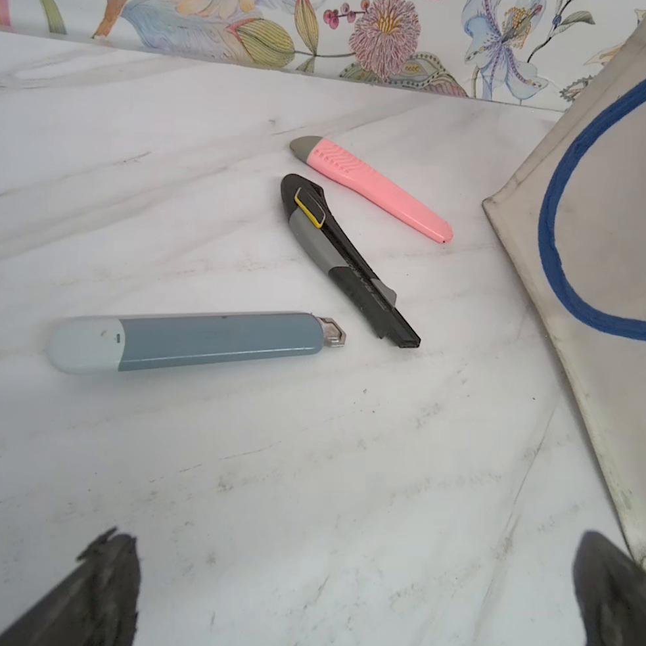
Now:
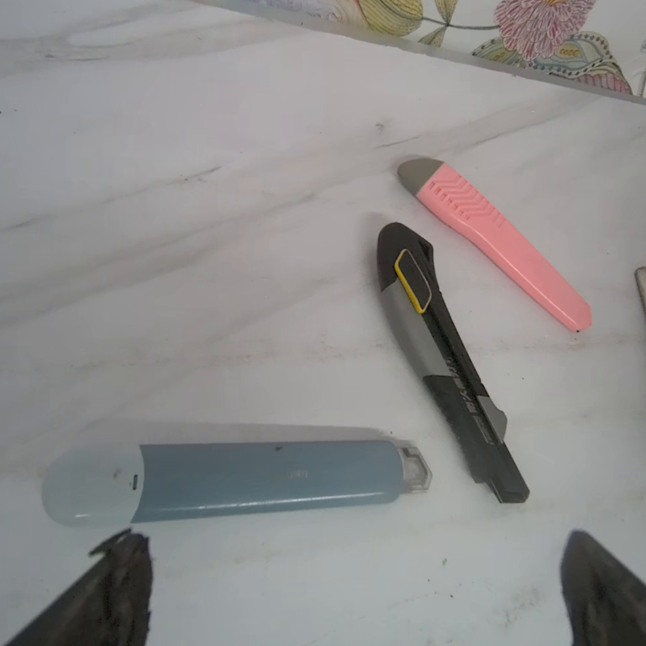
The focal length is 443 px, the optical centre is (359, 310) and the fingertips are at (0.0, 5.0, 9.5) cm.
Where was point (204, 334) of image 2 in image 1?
[155, 258]
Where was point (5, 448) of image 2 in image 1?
[9, 339]
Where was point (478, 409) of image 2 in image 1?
[372, 288]
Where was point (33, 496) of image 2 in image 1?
[37, 366]
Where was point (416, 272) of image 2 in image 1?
[312, 201]
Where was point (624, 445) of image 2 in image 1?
[491, 311]
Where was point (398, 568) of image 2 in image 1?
[330, 396]
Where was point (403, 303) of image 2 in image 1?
[305, 222]
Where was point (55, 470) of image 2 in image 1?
[54, 341]
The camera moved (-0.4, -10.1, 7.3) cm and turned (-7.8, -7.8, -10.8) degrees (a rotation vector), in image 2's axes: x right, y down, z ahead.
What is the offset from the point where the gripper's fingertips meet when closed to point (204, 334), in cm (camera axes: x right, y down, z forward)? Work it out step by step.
In image 1: (155, 258)
Lens distortion: small
Without the rotation = (155, 258) rotated by (7.8, 7.8, 10.8) degrees = (237, 168)
Shift in y = 168 - 334 = -166 px
Pixels from centre = 168 - 310 = -142 px
Depth = (focal length * move down - pixels from centre * move ahead) / shift = (443 * (-10.1) - (-142) * 7.3) / (-166) = (-4474.3 - (-1036.6)) / (-166) = -3437.7 / (-166) = 20.7 cm
Right of the camera = (x - centre x) * depth / focal length = (204 - 359) * 20.7 / 443 = -7.2 cm
Down from the camera = (y - centre y) * depth / focal length = (334 - 310) * 20.7 / 443 = 1.1 cm
Offset = (right, down, depth) - fingertips = (-7.2, 1.1, 20.7) - (0.0, 5.0, 9.5) = (-7.2, -3.9, 11.2) cm
If I closed now, would that point be between the fingertips? no
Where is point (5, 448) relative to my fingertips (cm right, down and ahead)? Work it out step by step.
In image 1: (9, 339)
Lens distortion: small
Without the rotation = (9, 339) rotated by (7.8, 7.8, 10.8) degrees = (101, 223)
Shift in y = 223 - 448 = -225 px
Pixels from centre = 223 - 310 = -87 px
Depth = (focal length * move down - pixels from centre * move ahead) / shift = (443 * (-10.1) - (-87) * 7.3) / (-225) = (-4474.3 - (-635.1)) / (-225) = -3839.2 / (-225) = 17.1 cm
Right of the camera: about -13.7 cm
Down from the camera: about 5.0 cm
Offset = (right, down, depth) - fingertips = (-13.7, 5.0, 17.1) - (0.0, 5.0, 9.5) = (-13.7, 0.0, 7.6) cm
If I closed now, would that point be between the fingertips? no
